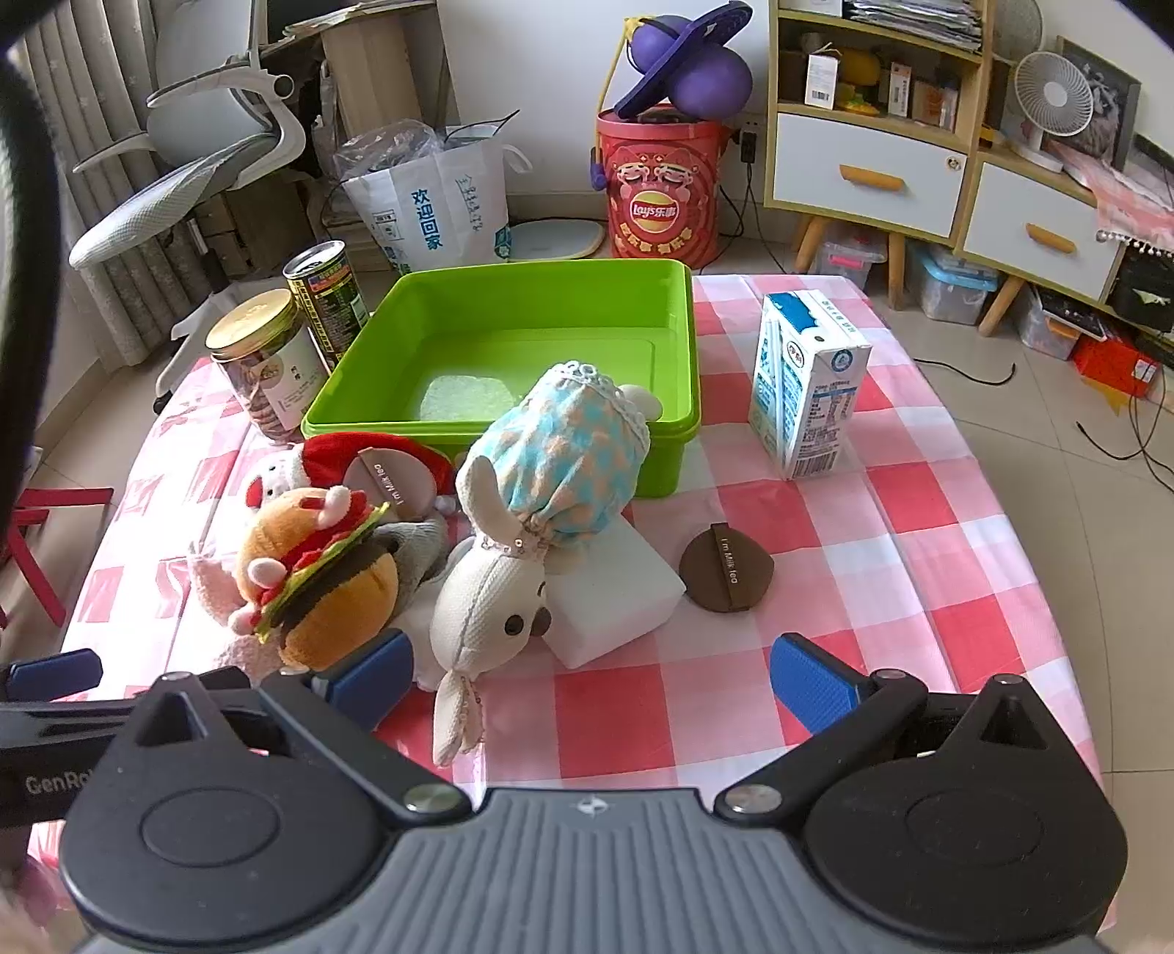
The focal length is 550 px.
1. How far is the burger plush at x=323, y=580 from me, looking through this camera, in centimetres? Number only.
19.8
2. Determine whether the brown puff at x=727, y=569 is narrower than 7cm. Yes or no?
yes
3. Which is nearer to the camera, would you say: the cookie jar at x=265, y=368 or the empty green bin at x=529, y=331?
cookie jar
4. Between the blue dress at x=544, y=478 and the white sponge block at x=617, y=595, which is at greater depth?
white sponge block
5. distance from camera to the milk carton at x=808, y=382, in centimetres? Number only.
27.7
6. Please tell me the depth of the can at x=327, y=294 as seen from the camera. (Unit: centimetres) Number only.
35.8
